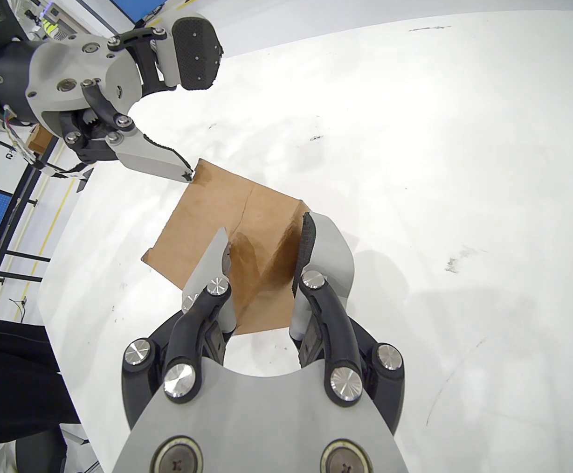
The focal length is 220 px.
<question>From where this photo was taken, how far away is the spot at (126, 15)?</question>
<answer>276.5cm.</answer>
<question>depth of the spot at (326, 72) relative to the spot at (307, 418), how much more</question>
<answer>18.7cm.</answer>
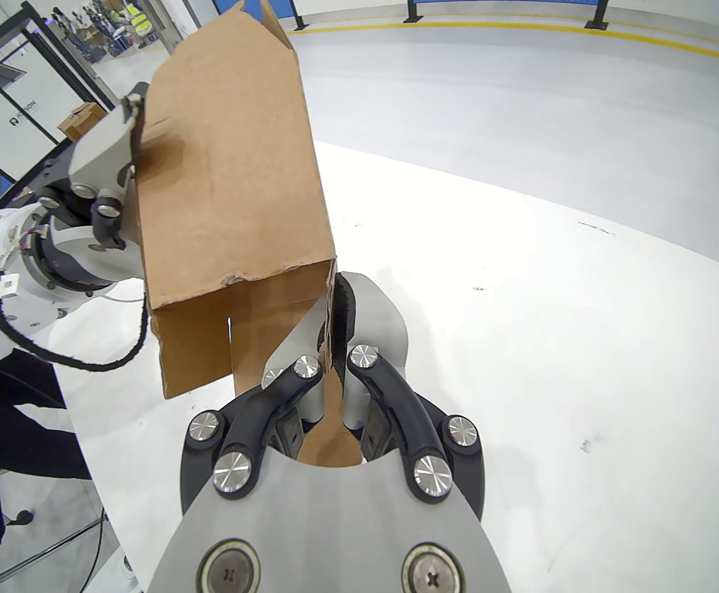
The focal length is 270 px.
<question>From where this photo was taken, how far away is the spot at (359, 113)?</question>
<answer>164.3cm.</answer>
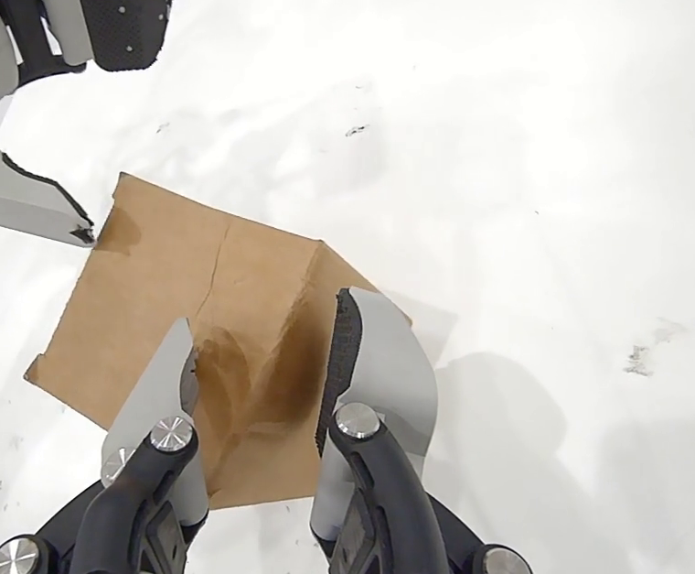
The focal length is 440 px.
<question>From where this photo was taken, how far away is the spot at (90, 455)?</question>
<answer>24.5cm.</answer>
